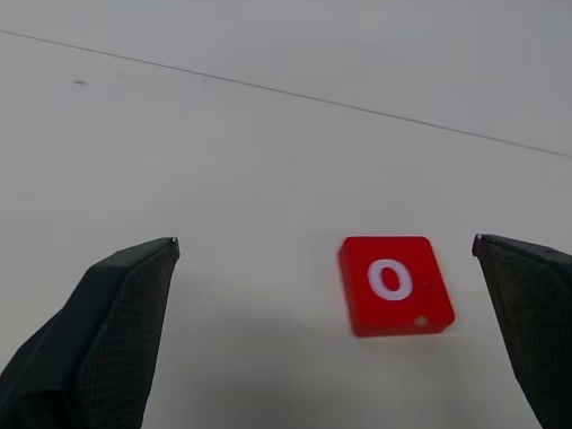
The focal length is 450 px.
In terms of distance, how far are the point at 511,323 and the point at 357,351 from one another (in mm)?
66

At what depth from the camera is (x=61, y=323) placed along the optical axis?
0.06 meters

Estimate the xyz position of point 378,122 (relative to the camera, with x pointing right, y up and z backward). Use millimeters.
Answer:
(47, 47, -228)

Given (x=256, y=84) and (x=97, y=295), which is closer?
(x=97, y=295)

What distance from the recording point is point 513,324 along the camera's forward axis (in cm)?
8.9

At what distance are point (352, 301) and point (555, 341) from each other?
0.08 metres

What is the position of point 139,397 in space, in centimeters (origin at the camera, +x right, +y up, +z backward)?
(-2.6, -3.2, -7.8)

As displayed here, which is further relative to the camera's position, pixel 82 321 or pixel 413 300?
pixel 413 300

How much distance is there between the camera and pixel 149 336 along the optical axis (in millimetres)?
84

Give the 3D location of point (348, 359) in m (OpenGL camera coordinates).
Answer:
(0.020, -0.047, -0.145)

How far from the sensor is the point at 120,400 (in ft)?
0.23

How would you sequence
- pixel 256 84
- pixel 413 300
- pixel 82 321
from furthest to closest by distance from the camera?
pixel 256 84
pixel 413 300
pixel 82 321

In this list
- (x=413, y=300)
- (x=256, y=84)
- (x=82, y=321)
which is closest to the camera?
(x=82, y=321)

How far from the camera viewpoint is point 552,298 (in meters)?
0.07

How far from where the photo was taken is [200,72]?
224mm

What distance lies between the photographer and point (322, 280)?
0.16 m

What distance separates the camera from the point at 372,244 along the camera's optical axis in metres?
0.16

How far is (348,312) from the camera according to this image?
157 mm

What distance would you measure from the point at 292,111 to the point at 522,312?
0.16 metres

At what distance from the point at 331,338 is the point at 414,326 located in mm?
27

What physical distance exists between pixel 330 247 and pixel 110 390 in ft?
0.39
